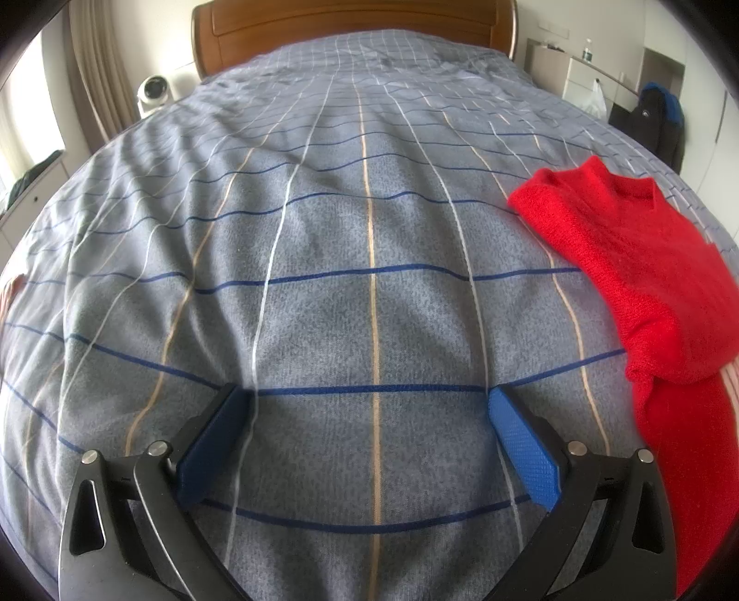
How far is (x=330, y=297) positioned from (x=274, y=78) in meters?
0.82

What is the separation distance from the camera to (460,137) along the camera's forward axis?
22.9 cm

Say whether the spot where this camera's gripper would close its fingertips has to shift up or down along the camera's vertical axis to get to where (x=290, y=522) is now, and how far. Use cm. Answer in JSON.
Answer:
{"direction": "down", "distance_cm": 2.7}

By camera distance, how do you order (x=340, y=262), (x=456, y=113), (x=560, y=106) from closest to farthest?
1. (x=340, y=262)
2. (x=456, y=113)
3. (x=560, y=106)

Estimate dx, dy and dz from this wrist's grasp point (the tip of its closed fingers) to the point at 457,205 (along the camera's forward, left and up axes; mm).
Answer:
(16, -50, 91)

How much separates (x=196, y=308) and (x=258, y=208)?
72 mm

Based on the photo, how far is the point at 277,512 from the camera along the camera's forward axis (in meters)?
0.06

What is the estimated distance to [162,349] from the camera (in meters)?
0.10

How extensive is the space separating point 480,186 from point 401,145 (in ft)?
0.24

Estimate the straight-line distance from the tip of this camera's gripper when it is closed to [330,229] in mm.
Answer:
75

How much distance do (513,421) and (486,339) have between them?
1.35 inches

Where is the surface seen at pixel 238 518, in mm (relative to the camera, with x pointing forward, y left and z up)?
(61, 38, -64)

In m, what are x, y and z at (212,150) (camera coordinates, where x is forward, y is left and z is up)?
(0.220, 0.151, 0.153)

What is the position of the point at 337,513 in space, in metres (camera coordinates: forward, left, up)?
(0.065, 0.008, -0.058)

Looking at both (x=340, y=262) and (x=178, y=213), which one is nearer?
(x=340, y=262)

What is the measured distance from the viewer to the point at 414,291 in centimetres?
11.2

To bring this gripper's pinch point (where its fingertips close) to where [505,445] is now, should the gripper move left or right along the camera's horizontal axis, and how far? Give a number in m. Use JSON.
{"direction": "right", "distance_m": 0.045}

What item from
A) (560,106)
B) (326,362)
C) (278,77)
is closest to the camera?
(326,362)

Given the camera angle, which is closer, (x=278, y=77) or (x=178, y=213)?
(x=178, y=213)

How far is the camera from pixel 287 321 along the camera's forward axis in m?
0.11

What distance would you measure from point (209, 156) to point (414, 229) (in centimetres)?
21.4

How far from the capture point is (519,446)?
0.07m

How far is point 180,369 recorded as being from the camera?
0.301ft

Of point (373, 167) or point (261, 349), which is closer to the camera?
point (261, 349)

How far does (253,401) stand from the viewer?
0.288 feet

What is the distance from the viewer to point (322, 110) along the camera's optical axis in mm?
288

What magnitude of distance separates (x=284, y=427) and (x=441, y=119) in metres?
0.33
